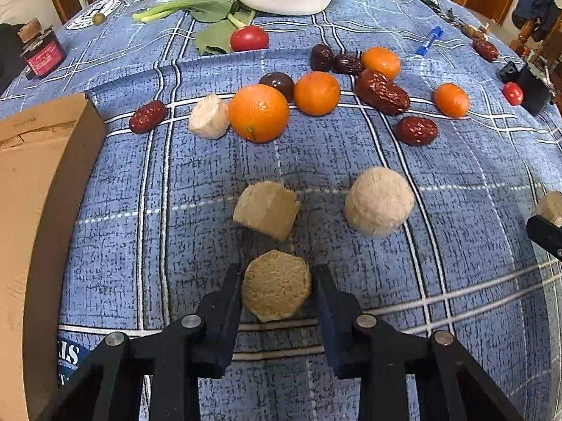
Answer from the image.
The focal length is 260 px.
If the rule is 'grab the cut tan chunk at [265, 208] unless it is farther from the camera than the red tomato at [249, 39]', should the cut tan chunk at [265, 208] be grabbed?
yes

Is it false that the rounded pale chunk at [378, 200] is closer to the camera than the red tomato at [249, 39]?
no

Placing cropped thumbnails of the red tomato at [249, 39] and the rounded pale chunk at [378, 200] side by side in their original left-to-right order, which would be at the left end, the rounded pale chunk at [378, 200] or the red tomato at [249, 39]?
the red tomato

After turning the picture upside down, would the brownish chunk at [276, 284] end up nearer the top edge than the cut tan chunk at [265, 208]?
yes

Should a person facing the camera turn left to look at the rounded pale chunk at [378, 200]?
yes

